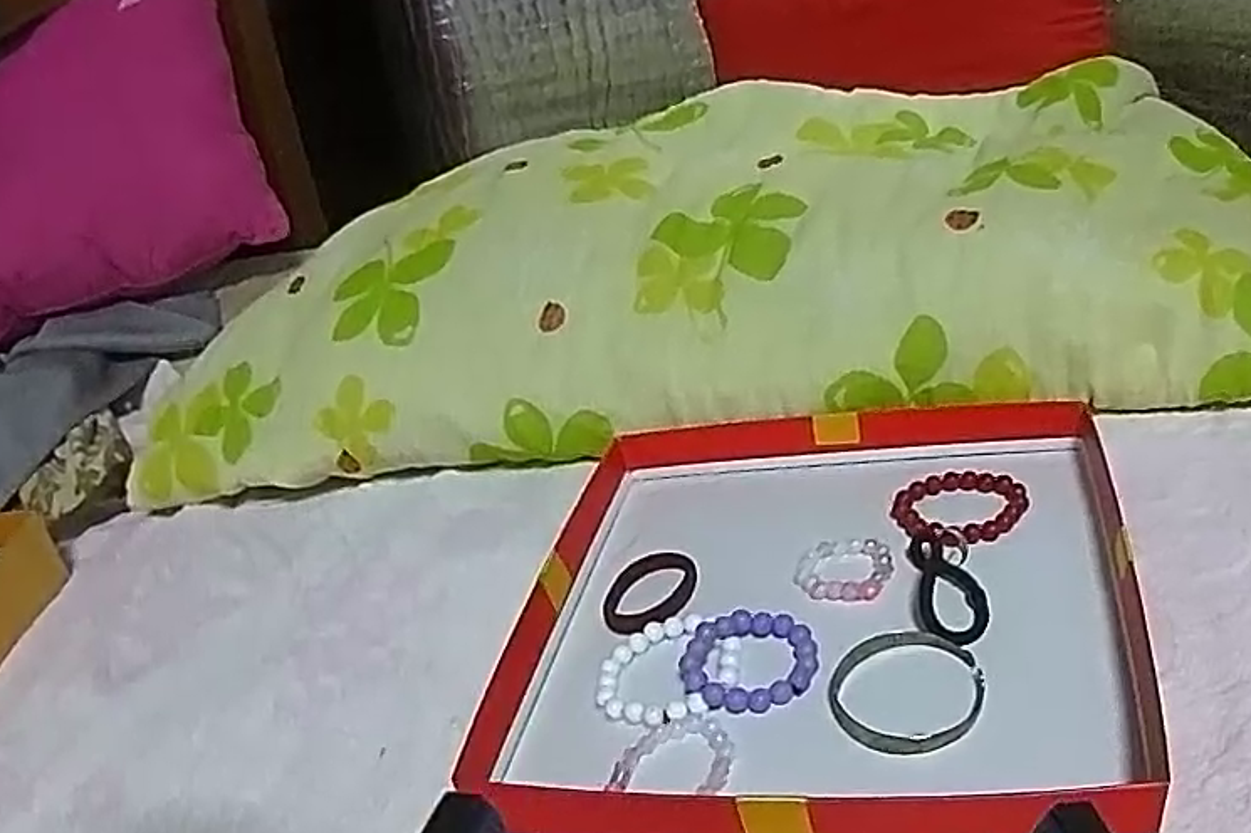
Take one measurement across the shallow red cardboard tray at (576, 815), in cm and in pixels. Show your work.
True size ≈ 28.0 cm
Edges: (510, 640), (1144, 619)
Size in the image = √((1144 - 510)² + (640 - 619)²) = 634 px
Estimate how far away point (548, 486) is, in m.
0.618
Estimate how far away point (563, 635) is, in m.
0.485
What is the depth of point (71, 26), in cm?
79.1
